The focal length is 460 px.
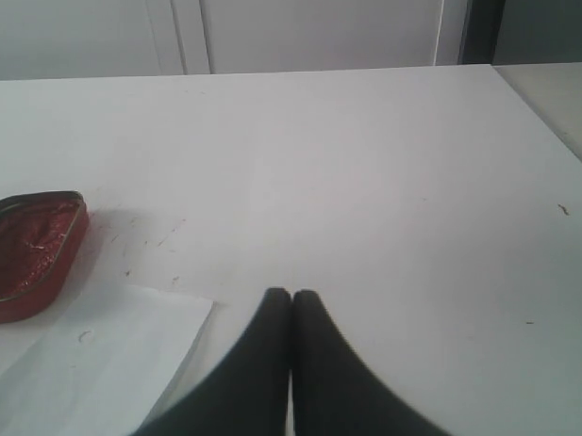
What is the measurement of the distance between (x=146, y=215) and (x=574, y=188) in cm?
39.2

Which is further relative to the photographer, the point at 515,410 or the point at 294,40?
the point at 294,40

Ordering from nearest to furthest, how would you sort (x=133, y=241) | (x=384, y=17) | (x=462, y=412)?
(x=462, y=412) → (x=133, y=241) → (x=384, y=17)

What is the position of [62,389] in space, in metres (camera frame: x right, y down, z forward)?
(-0.143, 0.107, 0.299)

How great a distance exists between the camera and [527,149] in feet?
1.574

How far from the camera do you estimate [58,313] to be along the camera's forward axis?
0.355 metres

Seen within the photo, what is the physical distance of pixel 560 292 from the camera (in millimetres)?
333

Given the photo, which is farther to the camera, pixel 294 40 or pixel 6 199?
pixel 294 40

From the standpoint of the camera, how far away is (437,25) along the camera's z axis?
30.29 inches

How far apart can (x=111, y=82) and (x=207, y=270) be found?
1.482ft

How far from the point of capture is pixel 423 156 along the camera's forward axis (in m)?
0.483

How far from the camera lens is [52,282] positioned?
0.352m

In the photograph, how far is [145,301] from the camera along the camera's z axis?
353mm

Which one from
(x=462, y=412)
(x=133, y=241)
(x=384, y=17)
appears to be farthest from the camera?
(x=384, y=17)

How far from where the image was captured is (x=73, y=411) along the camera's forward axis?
287mm

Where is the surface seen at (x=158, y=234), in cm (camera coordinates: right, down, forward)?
(-11.7, 1.4, 41.5)

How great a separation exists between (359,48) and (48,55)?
0.566m

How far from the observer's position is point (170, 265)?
0.385 meters

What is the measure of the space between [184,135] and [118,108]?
13.2cm

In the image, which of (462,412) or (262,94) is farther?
(262,94)

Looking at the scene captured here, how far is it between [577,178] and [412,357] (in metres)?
0.265

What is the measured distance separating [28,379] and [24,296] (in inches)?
2.25

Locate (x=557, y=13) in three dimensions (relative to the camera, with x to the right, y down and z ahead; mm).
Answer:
(389, -299, 673)
